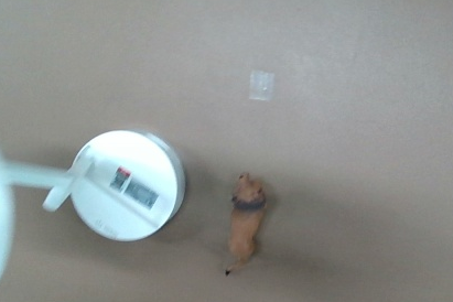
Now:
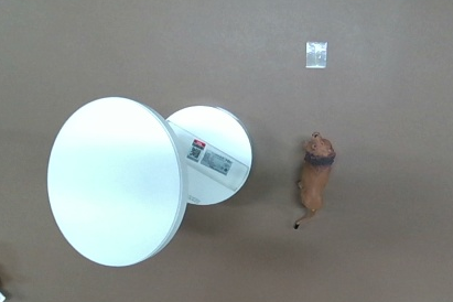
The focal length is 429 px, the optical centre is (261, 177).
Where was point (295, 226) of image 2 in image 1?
[226, 272]
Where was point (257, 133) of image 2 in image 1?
[191, 165]
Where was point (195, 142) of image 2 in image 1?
[119, 171]
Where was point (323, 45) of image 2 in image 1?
[269, 76]
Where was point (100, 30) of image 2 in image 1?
[32, 40]
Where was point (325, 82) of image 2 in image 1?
[269, 116]
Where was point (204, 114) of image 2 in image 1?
[130, 140]
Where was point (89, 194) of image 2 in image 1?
out of view
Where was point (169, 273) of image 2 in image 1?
out of view
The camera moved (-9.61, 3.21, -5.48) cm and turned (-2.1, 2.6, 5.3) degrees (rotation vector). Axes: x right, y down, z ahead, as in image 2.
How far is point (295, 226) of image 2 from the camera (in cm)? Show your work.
Same point in image 1: (226, 272)
Lens distortion: small
Corrected for the turn = (226, 272) rotated by (2.1, -2.6, -5.3) degrees = (215, 260)
Shift in x = 215 - 295 = -80 px
Pixels from centre = 215 - 261 = -46 px
Depth = (focal length * move right - pixels from centre * move ahead) / shift = (429 * (-9.61) - (-46) * (-5.48)) / (-80) = (-4122.69 - 252.08) / (-80) = -4374.77 / (-80) = 54.7 cm
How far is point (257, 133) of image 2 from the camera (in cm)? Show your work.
Same point in image 1: (191, 165)
Lens distortion: small
Corrected for the turn = (191, 165) rotated by (2.1, -2.6, -5.3) degrees = (169, 157)
Shift in x = 169 - 257 = -88 px
Pixels from centre = 169 - 261 = -92 px
Depth = (focal length * move right - pixels from centre * move ahead) / shift = (429 * (-9.61) - (-92) * (-5.48)) / (-88) = (-4122.69 - 504.16) / (-88) = -4626.85 / (-88) = 52.6 cm
